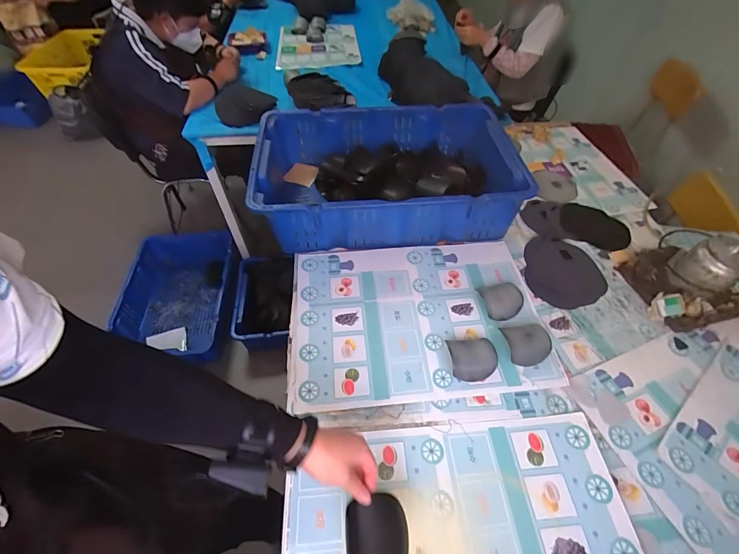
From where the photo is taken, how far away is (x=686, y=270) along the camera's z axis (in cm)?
79.6

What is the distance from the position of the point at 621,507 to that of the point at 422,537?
1.079 feet

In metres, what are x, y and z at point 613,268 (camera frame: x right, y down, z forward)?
(0.634, -0.023, 0.911)

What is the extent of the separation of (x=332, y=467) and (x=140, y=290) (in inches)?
65.72

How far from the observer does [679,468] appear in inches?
23.85

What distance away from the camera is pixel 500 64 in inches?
72.41

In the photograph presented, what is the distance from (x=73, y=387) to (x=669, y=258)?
1149mm

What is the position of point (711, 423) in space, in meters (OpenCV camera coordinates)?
(0.648, 0.277, 0.662)

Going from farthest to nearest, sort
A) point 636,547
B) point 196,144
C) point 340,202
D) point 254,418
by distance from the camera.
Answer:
point 196,144
point 340,202
point 636,547
point 254,418

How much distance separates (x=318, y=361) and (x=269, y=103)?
1.07 metres

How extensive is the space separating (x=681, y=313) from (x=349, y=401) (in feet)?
2.43

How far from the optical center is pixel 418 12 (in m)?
2.16

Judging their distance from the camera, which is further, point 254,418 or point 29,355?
point 254,418

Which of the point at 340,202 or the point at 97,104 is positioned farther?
the point at 97,104

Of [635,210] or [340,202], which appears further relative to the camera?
[635,210]

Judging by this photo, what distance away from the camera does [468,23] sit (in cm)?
190.9

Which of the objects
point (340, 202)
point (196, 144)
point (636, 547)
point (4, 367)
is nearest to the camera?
point (4, 367)

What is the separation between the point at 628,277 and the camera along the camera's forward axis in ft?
2.89

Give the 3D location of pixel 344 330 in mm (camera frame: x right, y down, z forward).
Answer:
(-55, 116, 773)

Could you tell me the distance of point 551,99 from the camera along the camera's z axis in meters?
2.07

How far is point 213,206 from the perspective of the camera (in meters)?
2.54

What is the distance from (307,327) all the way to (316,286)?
11.2 cm

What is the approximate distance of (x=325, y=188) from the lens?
3.397ft
